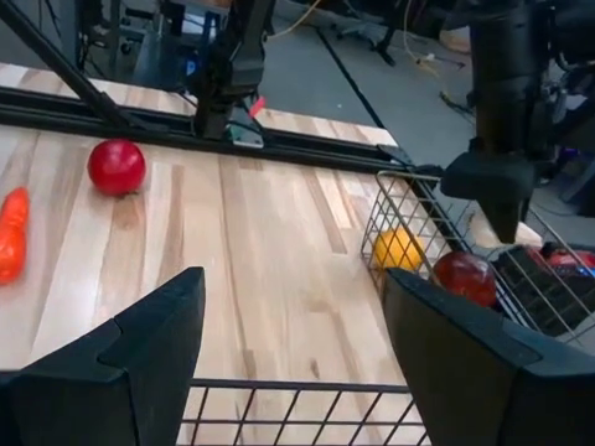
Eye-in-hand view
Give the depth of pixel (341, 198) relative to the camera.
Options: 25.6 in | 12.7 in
25.6 in

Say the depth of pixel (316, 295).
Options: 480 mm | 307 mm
480 mm

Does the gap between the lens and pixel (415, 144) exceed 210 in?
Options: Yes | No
No

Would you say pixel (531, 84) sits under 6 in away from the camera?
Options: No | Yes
No

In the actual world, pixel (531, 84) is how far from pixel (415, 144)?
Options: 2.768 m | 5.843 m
2.768 m

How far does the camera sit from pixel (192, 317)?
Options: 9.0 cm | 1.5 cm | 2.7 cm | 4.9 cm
9.0 cm

